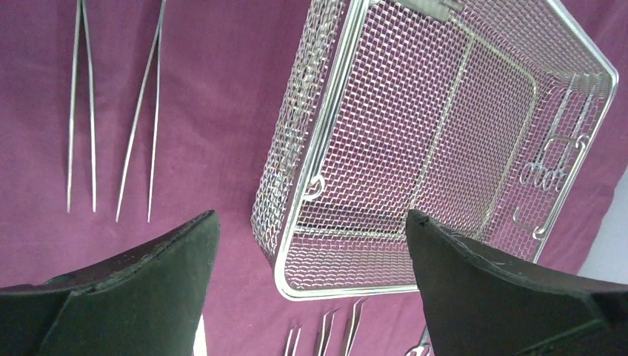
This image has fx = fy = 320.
I need the distance from the fingertips to the tweezers at pixel x=79, y=16. Give it in cm. A rough figure will do. Leave out the unit.
Answer: 15
